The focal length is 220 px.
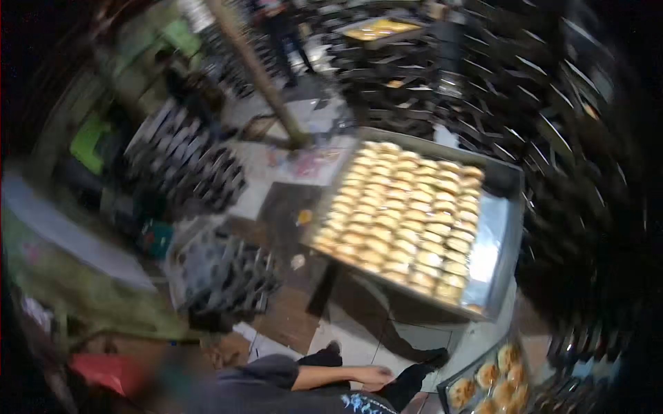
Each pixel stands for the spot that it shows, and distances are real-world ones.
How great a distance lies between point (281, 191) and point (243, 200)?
0.37 meters

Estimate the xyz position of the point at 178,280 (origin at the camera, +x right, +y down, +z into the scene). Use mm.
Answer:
(-893, 415, 976)

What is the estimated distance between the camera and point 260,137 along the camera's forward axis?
94.18 inches

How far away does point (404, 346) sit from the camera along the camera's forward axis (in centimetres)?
98.9

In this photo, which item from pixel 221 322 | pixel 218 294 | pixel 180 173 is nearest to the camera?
pixel 218 294

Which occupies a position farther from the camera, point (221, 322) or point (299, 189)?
point (299, 189)

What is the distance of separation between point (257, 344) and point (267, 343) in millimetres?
95

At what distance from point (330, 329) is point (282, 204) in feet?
3.34

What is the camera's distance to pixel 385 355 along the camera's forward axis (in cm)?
97.5

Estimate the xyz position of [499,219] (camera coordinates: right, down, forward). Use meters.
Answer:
(0.623, 0.036, 0.614)

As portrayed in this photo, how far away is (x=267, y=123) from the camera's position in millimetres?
2398

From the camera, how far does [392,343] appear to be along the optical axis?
1021mm

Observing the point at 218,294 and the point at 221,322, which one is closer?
the point at 218,294

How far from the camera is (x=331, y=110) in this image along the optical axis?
214.2 centimetres

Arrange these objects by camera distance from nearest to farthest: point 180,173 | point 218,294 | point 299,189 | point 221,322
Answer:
point 218,294 < point 221,322 < point 180,173 < point 299,189

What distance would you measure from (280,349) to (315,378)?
96.4 centimetres

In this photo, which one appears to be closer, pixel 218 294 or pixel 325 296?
pixel 218 294

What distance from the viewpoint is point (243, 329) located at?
126.1 cm

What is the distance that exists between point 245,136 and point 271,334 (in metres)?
2.26

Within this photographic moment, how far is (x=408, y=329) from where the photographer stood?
102.5 centimetres

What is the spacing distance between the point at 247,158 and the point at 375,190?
1.70m

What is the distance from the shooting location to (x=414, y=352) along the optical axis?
94.8cm

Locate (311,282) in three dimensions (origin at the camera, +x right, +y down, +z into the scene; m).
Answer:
(-0.124, 0.465, 1.321)
